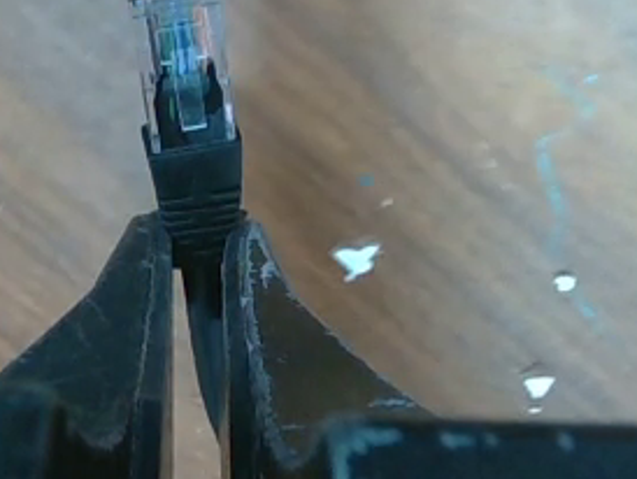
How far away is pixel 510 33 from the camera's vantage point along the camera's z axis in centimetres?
18.1

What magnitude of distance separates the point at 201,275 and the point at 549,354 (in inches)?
3.73

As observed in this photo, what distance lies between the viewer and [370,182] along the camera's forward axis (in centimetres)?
19.2

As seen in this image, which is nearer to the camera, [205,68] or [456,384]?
[205,68]

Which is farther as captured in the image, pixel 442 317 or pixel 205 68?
pixel 442 317

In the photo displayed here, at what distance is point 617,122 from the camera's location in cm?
18.6

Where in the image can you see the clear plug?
(182, 47)

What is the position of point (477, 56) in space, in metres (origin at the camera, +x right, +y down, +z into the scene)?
(0.031, -0.036, 0.183)

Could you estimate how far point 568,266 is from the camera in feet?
0.644

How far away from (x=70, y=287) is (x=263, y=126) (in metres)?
0.057

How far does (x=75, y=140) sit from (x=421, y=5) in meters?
0.078

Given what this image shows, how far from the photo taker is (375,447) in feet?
0.115

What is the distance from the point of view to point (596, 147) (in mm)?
188

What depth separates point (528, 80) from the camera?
0.184 m

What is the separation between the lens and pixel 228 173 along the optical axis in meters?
0.127

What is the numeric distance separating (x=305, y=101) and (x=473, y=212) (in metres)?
0.041

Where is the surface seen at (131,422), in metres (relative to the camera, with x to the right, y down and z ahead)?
(-0.015, 0.014, 0.074)
